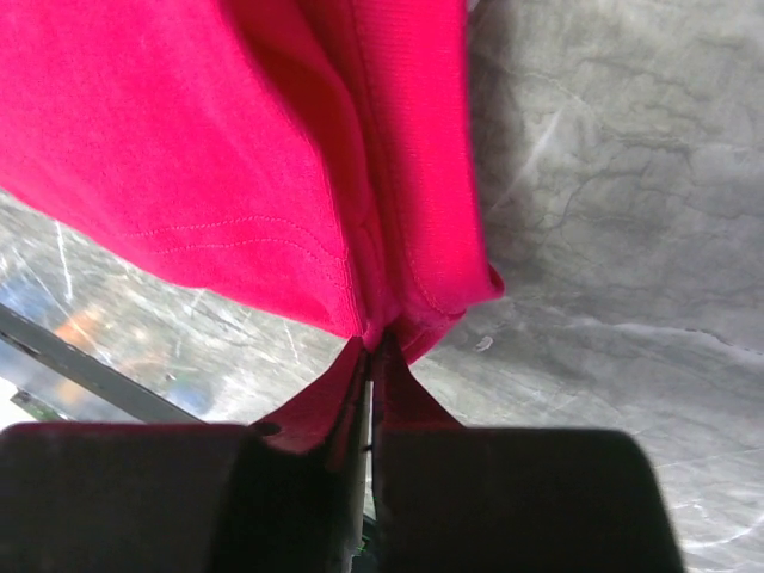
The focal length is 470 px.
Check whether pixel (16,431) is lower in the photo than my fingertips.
yes
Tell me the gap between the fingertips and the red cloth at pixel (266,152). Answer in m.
approximately 0.070 meters
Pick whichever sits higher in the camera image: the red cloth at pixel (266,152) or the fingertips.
the red cloth at pixel (266,152)
